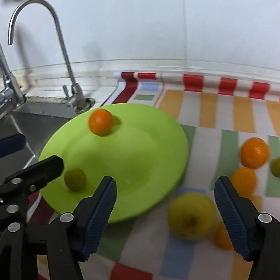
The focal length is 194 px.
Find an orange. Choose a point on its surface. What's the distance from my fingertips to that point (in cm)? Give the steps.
Where the fingertips would meet: at (166, 180), depth ≈ 12.9 cm
Orange: at (100, 122), depth ≈ 28.9 cm
Forward = object depth − fingertip depth = 28.9 − 12.9 = 16.0 cm
Right of the fingertips ≈ -10.1 cm
Down from the fingertips ≈ -4.4 cm
Distance = √(forward² + right² + down²) = √(16.0² + (-10.1)² + (-4.4)²) = 19.4 cm
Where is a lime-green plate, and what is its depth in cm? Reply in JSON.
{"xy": [138, 158], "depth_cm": 26.2}
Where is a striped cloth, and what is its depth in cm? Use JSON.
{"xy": [225, 112], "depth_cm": 33.7}
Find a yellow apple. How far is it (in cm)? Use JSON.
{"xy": [190, 215], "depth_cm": 15.5}
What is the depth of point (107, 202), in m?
0.092
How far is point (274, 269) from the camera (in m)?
0.041
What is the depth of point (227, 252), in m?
0.160
